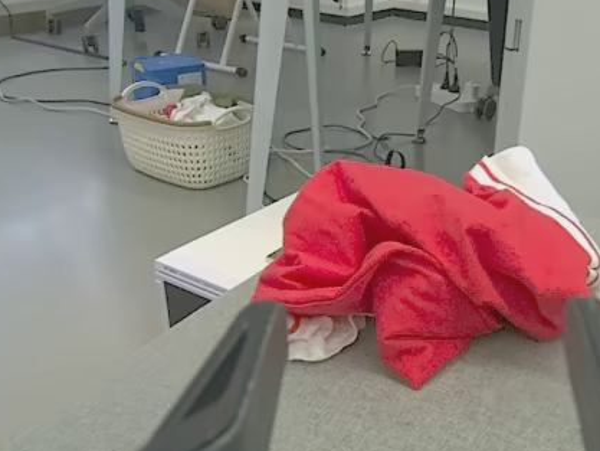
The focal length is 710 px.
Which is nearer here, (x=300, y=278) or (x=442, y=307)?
(x=442, y=307)

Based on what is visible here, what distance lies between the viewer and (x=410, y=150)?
177.3 cm

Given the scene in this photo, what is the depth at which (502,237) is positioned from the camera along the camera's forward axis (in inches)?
12.75

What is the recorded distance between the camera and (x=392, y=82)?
7.946 feet

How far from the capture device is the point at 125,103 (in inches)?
64.67

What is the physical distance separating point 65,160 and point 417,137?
34.09 inches

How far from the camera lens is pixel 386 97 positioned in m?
2.246

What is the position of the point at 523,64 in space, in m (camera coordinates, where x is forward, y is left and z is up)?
(0.787, -0.254, 0.185)

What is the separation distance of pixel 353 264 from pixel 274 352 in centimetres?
28.7

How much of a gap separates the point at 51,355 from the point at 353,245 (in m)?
0.777

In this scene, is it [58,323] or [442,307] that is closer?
[442,307]

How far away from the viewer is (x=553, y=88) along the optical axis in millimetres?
778

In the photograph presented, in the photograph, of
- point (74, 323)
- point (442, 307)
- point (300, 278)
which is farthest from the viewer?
point (74, 323)

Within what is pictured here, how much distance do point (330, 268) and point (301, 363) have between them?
54 mm

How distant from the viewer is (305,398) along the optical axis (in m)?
0.345

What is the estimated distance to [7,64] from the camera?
2.633 m

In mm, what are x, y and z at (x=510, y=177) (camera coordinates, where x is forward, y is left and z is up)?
(446, -136, 31)

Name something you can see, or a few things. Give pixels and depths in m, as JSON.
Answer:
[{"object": "garment", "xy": [429, 262], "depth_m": 0.339}, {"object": "wicker basket", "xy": [186, 139], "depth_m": 1.485}]
